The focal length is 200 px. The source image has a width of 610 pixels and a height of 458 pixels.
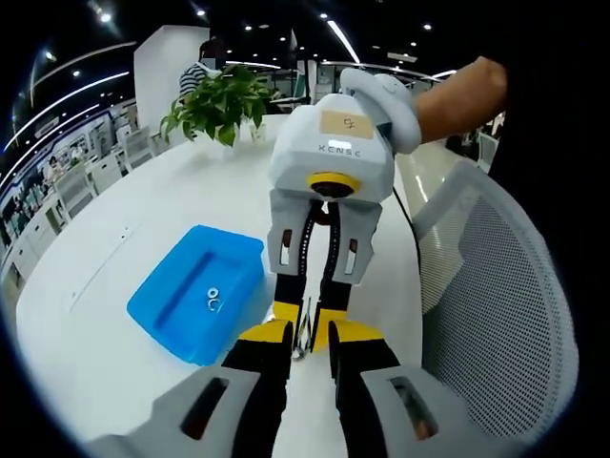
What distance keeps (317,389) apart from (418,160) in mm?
3772

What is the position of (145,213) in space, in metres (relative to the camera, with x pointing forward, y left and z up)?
(0.391, 0.423, 0.043)

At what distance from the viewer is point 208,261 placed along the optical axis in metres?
0.278

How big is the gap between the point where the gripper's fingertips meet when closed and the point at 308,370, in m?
0.100

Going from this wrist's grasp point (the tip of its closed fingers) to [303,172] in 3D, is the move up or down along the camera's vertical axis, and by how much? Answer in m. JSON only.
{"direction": "up", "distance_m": 0.085}

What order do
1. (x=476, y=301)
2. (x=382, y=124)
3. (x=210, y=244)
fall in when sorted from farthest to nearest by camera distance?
(x=210, y=244)
(x=476, y=301)
(x=382, y=124)

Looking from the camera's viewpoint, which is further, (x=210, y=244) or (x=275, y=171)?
(x=210, y=244)

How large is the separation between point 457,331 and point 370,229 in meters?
0.182

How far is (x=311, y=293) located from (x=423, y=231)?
0.250m

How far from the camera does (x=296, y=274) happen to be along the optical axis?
147 millimetres

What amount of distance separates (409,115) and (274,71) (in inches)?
248.80

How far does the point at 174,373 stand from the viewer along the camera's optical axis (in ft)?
0.474

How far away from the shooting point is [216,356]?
0.169 metres

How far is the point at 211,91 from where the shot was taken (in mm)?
473

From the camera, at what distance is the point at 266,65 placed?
4018 mm

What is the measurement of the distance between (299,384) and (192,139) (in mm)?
776

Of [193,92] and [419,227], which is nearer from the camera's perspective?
[419,227]

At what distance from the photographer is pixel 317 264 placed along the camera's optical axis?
0.932ft

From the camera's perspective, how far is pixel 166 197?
451 mm

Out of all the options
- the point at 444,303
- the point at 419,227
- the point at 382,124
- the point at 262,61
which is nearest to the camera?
the point at 382,124

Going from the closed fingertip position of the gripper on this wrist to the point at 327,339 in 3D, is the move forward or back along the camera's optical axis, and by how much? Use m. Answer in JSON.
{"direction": "forward", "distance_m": 0.028}

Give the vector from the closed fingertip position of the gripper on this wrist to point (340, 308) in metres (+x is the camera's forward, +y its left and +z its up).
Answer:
(0.028, -0.020, -0.001)

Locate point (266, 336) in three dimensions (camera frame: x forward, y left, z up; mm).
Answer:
(88, 21, -52)

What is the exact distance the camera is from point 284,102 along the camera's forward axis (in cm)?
162.4

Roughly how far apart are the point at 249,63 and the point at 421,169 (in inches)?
194.77

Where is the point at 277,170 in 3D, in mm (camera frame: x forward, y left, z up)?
(97, 16, 30)
